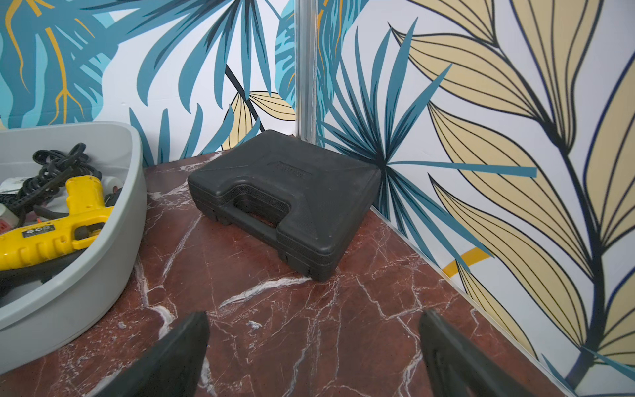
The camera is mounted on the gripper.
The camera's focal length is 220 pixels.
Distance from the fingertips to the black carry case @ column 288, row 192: 205 mm.
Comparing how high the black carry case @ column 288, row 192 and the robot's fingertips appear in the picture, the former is higher.
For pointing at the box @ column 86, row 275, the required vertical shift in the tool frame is down.
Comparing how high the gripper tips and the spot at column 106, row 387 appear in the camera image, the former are higher.
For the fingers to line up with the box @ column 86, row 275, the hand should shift 189 mm to the left.
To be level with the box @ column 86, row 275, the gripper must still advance 74 mm.
